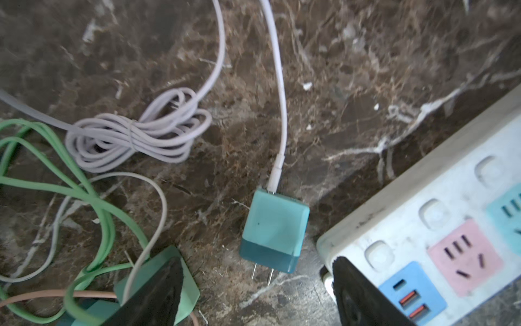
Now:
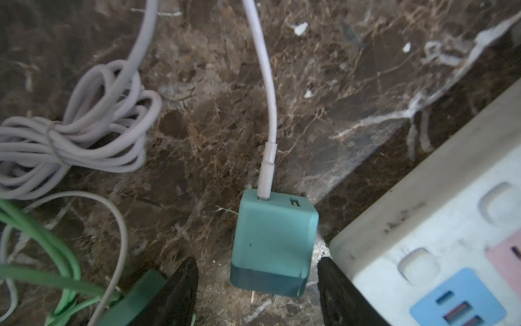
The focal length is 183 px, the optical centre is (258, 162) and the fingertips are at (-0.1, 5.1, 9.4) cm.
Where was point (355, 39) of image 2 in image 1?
[342, 97]
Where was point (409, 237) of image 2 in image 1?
[372, 230]
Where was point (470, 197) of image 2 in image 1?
[412, 206]
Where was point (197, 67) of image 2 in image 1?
[236, 100]
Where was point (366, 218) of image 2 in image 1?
[345, 221]
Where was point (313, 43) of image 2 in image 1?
[315, 95]
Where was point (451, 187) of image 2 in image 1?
[401, 198]
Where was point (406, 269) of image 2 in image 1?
[369, 255]
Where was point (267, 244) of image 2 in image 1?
[271, 226]
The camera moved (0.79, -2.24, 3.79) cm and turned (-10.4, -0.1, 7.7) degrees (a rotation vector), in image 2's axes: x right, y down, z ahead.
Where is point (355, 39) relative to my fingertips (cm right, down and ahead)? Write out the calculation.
Match in image 1: (342, 97)
Lens distortion: small
With the camera's turn undone = (342, 97) rotated by (10.4, 0.1, -7.7) degrees = (338, 44)
Disparity in x = 338 - 355 = -17 px
Pixels from centre = 338 - 258 = 80 px
Depth = (focal length * move right - pixels from centre * move ahead) / disparity = (183 * 0.79 - 80 * 3.79) / (-17) = (144.57 - 303.2) / (-17) = -158.63 / (-17) = 9.3 cm
Right of the camera ≈ 5.0 cm
Down from the camera ≈ -5.9 cm
Offset = (right, down, depth) - fingertips = (5.0, -5.9, 9.3) - (-0.1, 5.1, 9.4) = (5.1, -11.0, -0.1) cm
Between the fingers? no
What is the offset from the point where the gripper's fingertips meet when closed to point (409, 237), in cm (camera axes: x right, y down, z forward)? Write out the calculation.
Match in image 1: (372, 230)
Lens distortion: small
With the camera's turn undone = (372, 230) rotated by (10.4, 0.1, -7.7) degrees = (373, 179)
Disparity in y = 179 - 237 = -58 px
Pixels from centre = 179 - 162 = 17 px
Depth = (focal length * move down - pixels from centre * move ahead) / disparity = (183 * (-2.24) - 17 * 3.79) / (-58) = (-409.92 - 64.43) / (-58) = -474.35 / (-58) = 8.2 cm
Right of the camera ≈ 6.8 cm
Down from the camera ≈ 3.1 cm
Offset = (right, down, depth) - fingertips = (6.8, 3.1, 8.2) - (-0.1, 5.1, 9.4) = (6.9, -2.0, -1.2) cm
Between the fingers? no
